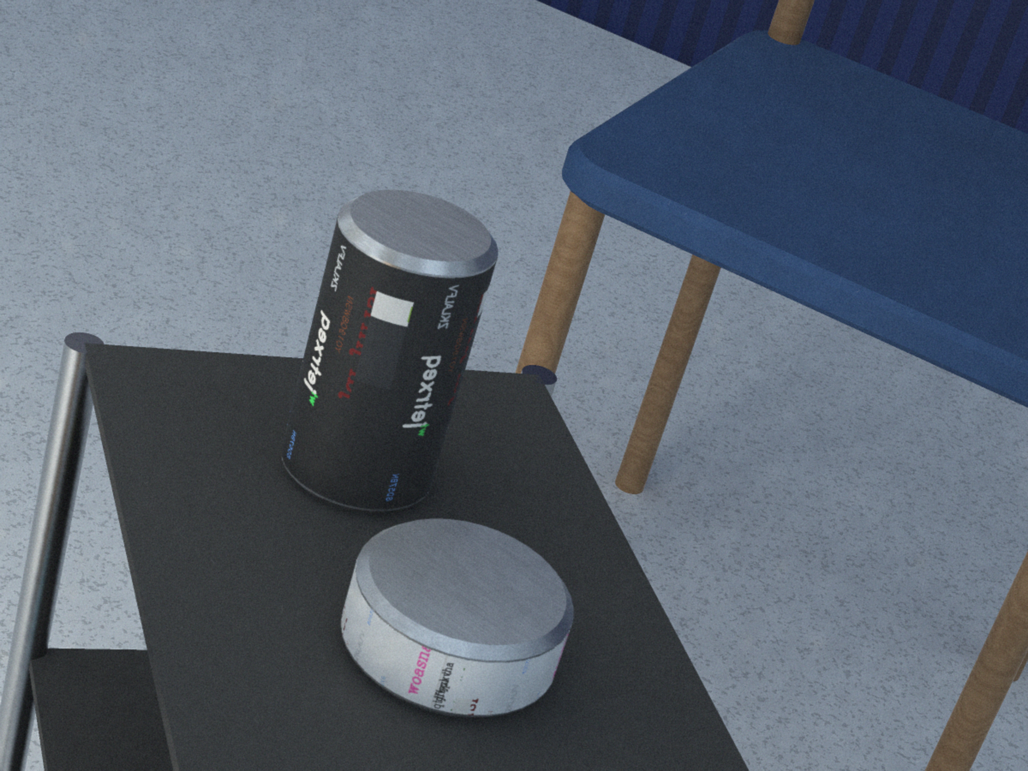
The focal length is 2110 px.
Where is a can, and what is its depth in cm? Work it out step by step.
Position in the image: (387, 349)
Edge pixels: (349, 510), (428, 195)
Size in pixels = √((428 − 349)² + (510 − 195)²) = 325 px
Real size ≈ 13.4 cm
Distance from the camera = focal length × real size / size in pixels = 2110 × 13.4 / 325 = 87.0 cm
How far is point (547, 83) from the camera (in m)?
2.79
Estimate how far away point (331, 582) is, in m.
0.83
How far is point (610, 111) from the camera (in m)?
2.76
